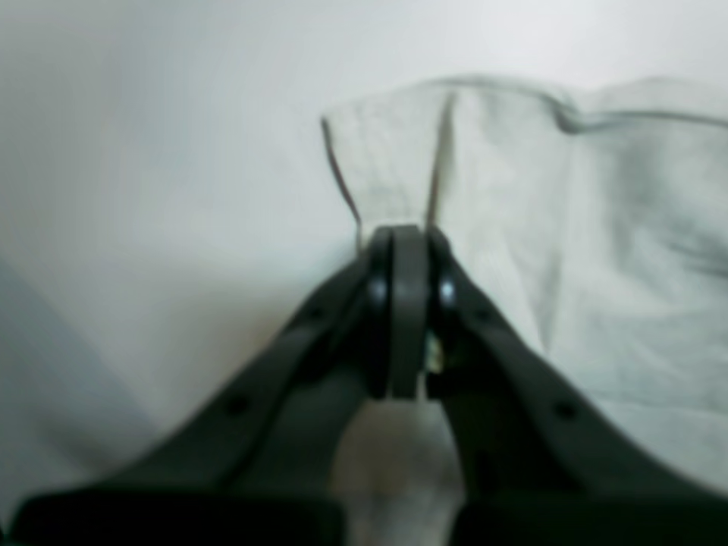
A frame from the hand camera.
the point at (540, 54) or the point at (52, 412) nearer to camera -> point at (540, 54)
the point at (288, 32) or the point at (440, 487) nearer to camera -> point at (288, 32)
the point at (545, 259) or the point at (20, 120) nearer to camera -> point at (545, 259)
